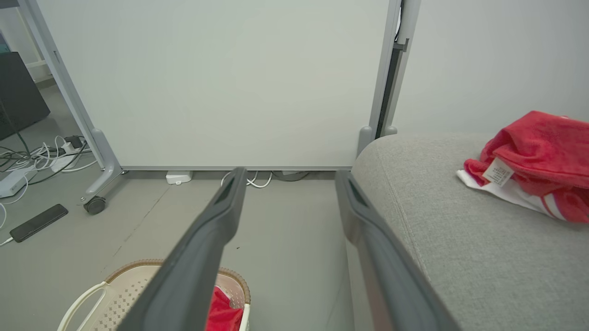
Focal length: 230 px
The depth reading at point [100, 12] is 576 millimeters.
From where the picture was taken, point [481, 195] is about 277 millimeters away.
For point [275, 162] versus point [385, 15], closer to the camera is point [385, 15].
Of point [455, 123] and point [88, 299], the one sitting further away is point [455, 123].
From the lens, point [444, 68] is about 618 millimeters away.
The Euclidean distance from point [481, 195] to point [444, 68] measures 498 millimeters.
